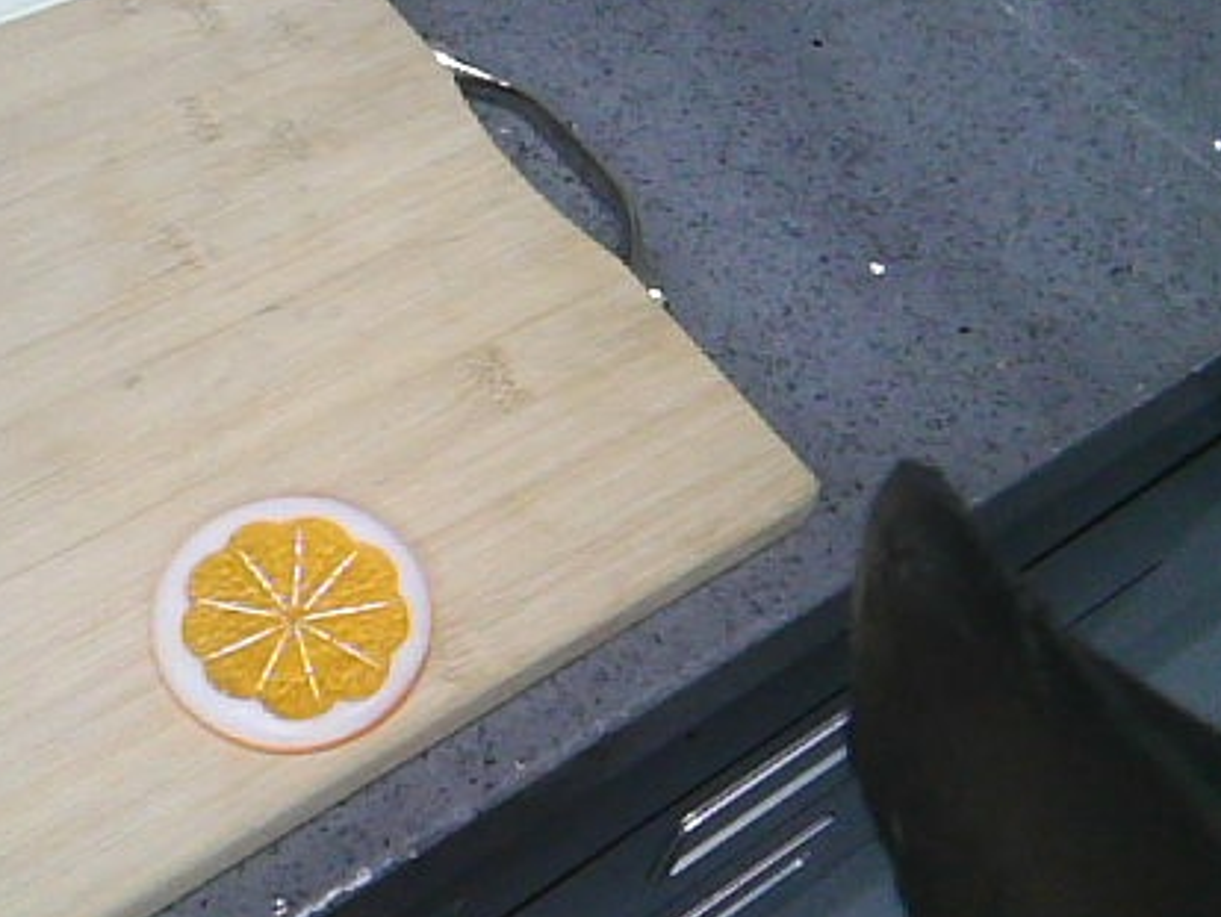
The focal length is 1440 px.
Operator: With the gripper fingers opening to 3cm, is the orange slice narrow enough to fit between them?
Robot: no
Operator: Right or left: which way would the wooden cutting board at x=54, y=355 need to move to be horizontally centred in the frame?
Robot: right
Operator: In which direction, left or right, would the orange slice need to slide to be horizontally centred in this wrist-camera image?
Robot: right
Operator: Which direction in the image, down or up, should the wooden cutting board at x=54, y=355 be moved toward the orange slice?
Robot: down
